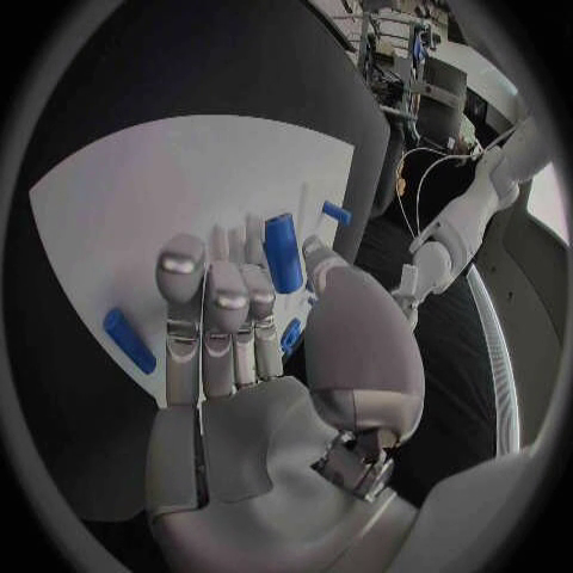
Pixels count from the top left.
The short blue cylinder located at <282, 251> has a depth from the camera of 14.6 centimeters.
The estimated depth of the point at <306, 228> from the camera is 21.9 centimeters.
In this image, the depth of the point at <330, 153> is roughly 19.1 centimeters.
Between the point at <203, 196> and the point at <294, 143>, the lens is nearest to the point at <203, 196>.
The direct distance between the point at <203, 129> and the short blue cylinder located at <282, 251> works out to 10.3 centimeters.
From the viewpoint of this photo, the point at <368, 130> is 26.2 centimeters away.
The straight-line distance between the point at <368, 130> and the point at <142, 346> is 46.7 centimeters.
